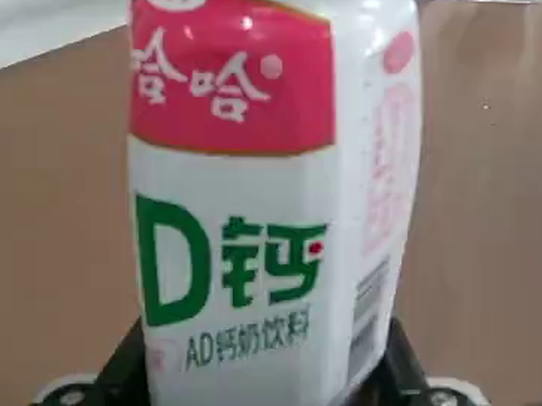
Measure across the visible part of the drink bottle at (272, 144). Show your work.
True size ≈ 4.9 cm
Edges: (129, 144), (420, 144)
Size in pixels = 420 − 129 = 291 px
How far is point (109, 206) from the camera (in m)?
0.31
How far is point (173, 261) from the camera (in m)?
0.09
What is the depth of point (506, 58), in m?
0.58
